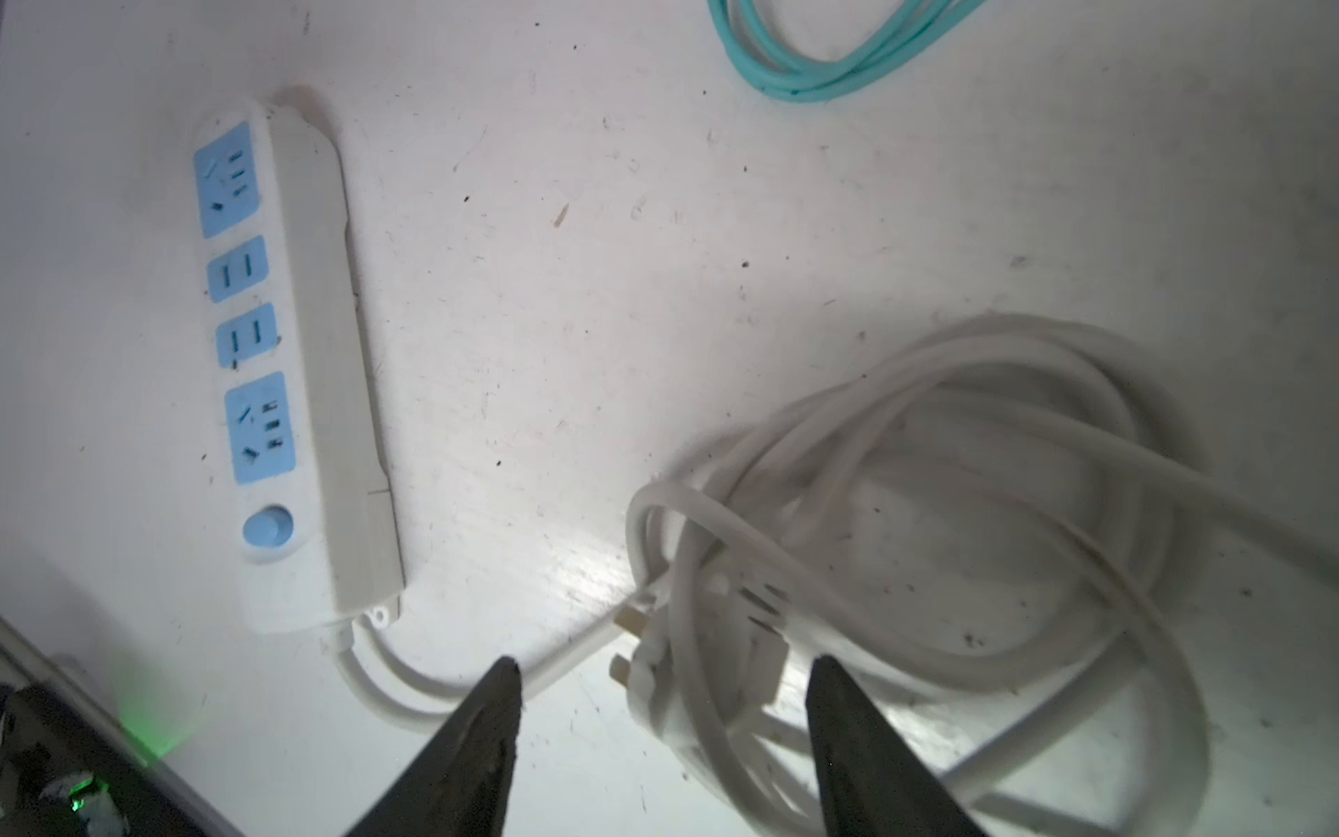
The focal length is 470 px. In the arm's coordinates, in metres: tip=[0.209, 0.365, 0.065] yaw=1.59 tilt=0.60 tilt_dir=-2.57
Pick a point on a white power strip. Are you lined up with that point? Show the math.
White power strip: pixel (318, 550)
Where the gripper would land, going straight down: (685, 645)
Error right in the image ~ -0.142 m
Error up in the image ~ 0.007 m
Image right, in the arm's axes = (cos(yaw), sin(yaw)) = (cos(1.59), sin(1.59)) = (-0.019, 1.000)
Image up, in the arm's axes = (-sin(yaw), cos(yaw)) = (-1.000, -0.019)
Move = error right * image right + error up * image up = -0.142 * (-0.019, 1.000) + 0.007 * (-1.000, -0.019) = (-0.004, -0.142) m
Target = tip + move = (0.209, 0.365) + (-0.004, -0.142) = (0.205, 0.223) m
Length of the move = sqrt((-0.004)**2 + (-0.142)**2) = 0.142 m
Lined up (within 0.02 m)? 0.142 >= 0.02, so no
